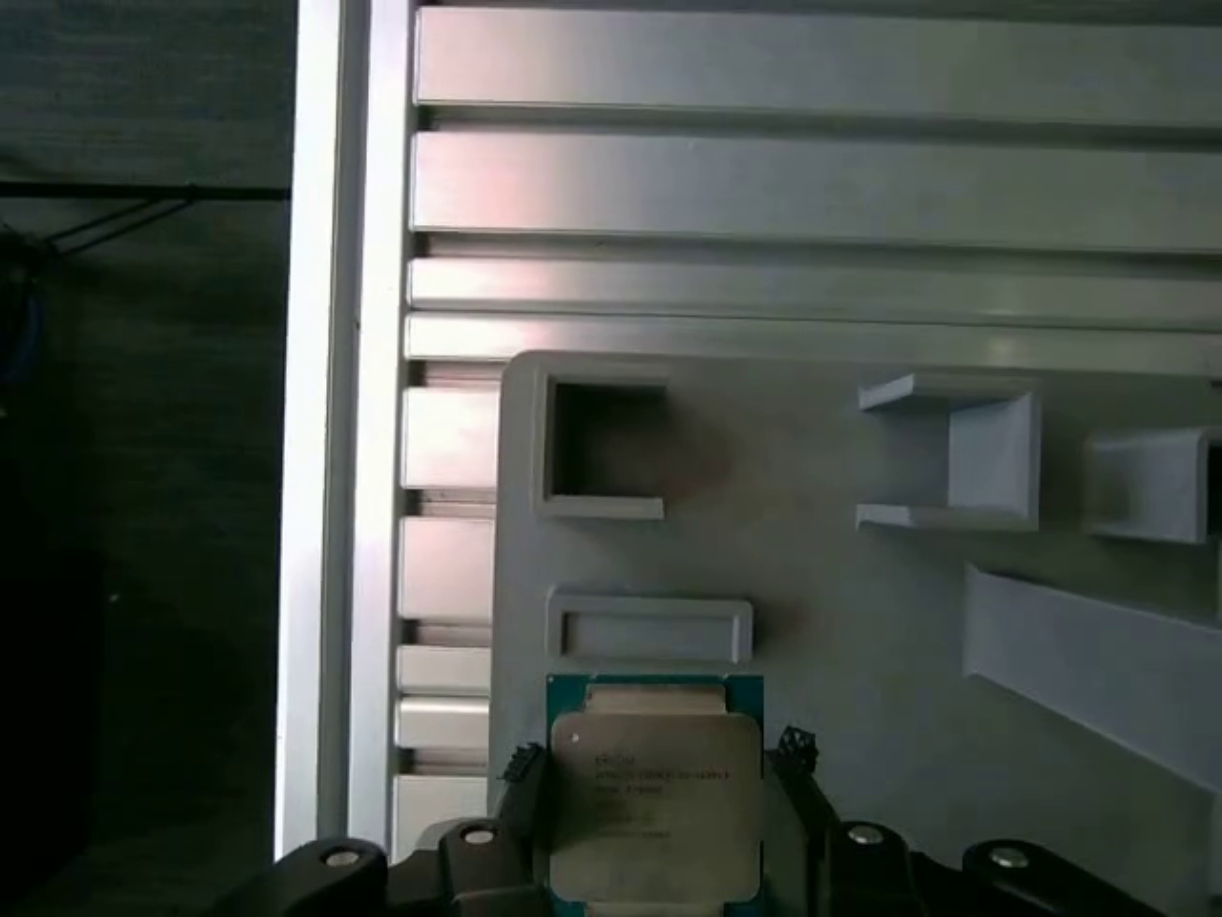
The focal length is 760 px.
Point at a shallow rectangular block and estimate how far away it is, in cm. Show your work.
Pixel: (652, 627)
Opposite edges: (547, 623), (751, 634)
Apparent span = √((751 − 547)² + (634 − 623)²) = 204 px
Actual span ≈ 5.7 cm
Distance = focal length × actual span ÷ apparent span = 760 × 5.7 ÷ 204 = 21.2 cm
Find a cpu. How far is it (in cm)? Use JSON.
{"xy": [655, 805], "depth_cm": 15.2}
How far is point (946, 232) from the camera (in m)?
0.23
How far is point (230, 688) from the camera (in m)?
1.06
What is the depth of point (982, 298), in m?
0.23
